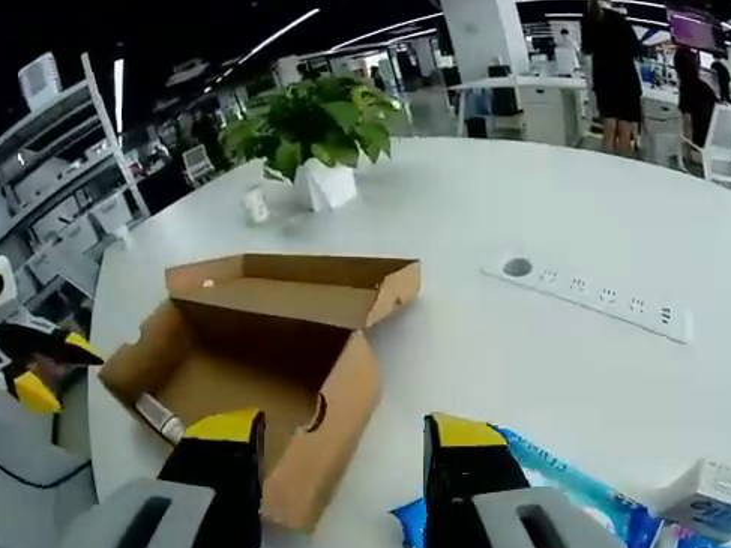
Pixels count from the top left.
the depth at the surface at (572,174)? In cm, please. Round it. 56cm
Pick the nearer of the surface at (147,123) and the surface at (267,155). the surface at (267,155)
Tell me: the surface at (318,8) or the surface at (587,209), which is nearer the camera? the surface at (587,209)
